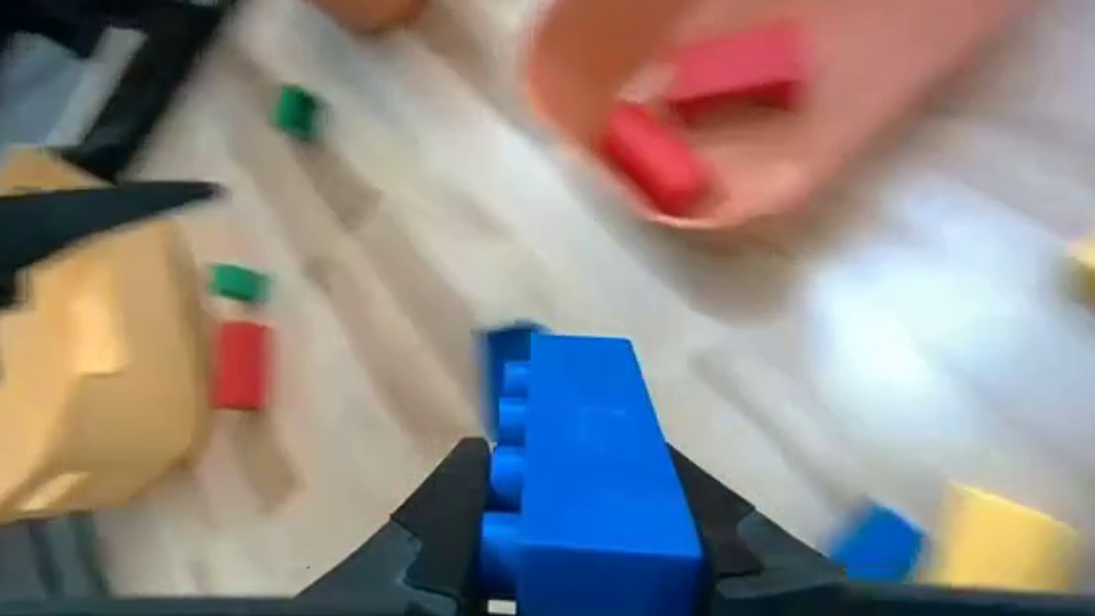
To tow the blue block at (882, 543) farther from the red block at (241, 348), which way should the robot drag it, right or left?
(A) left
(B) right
B
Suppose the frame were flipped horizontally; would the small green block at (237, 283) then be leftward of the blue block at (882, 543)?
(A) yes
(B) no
B
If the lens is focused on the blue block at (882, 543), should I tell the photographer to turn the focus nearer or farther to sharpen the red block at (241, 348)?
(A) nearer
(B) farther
B
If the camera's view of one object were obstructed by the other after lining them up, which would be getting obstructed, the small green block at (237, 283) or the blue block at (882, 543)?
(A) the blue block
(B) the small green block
B
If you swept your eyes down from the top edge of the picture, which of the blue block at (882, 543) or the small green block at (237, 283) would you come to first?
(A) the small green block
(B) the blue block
A
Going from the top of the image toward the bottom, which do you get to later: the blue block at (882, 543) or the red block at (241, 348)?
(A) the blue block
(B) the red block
A
